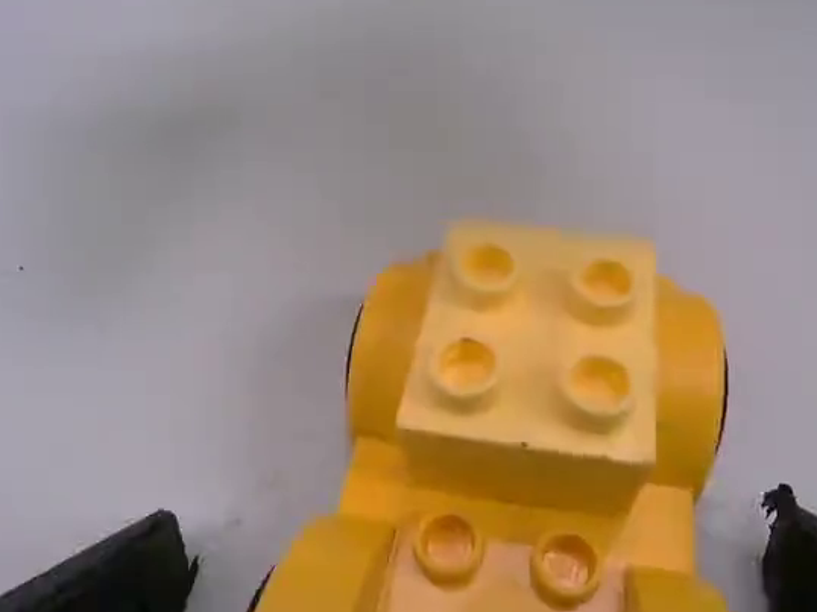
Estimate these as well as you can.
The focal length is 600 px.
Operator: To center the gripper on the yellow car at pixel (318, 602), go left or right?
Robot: left
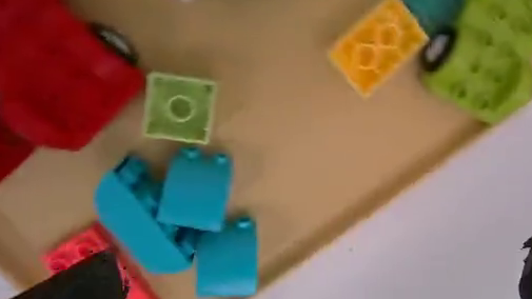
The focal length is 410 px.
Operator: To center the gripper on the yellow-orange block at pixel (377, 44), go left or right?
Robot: right
